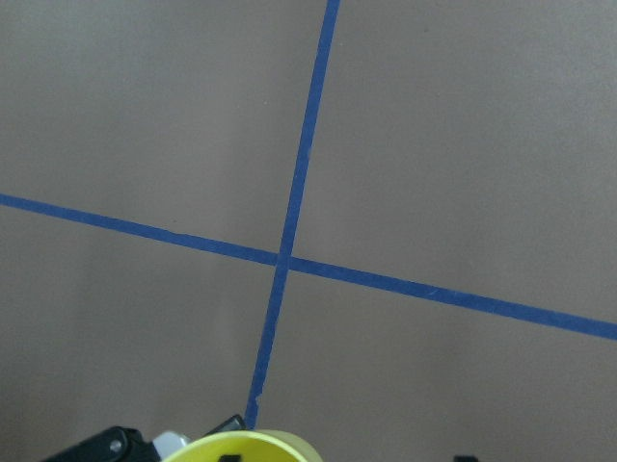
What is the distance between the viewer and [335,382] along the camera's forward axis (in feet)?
1.04

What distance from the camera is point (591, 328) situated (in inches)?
10.88

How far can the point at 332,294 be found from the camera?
322 millimetres

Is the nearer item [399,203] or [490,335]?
[490,335]

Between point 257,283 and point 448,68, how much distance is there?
0.21 meters

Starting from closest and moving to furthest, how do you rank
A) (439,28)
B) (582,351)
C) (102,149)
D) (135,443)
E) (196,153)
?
(135,443) → (582,351) → (439,28) → (196,153) → (102,149)

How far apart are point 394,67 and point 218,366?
260mm

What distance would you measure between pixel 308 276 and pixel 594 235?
189 millimetres

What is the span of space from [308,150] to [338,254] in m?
0.08

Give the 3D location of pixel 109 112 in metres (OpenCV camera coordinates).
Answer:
(-0.176, -0.104, 0.392)

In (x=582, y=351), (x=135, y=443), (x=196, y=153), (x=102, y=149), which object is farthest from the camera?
(x=102, y=149)

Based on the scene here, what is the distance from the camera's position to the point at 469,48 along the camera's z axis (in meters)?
0.31

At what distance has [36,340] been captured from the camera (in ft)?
1.27

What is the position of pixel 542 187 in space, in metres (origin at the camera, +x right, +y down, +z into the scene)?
(0.153, -0.028, 0.291)

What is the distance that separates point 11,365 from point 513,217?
1.414 feet

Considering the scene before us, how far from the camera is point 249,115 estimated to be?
13.90 inches

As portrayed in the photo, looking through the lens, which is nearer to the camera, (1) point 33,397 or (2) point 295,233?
(2) point 295,233

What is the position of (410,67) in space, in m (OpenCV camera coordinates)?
(0.073, -0.117, 0.322)

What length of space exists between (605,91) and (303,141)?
0.20m

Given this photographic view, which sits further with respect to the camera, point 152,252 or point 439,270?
point 152,252

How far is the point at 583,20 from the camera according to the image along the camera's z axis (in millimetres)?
292

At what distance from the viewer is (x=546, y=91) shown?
0.29 metres

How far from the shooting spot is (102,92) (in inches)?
15.56
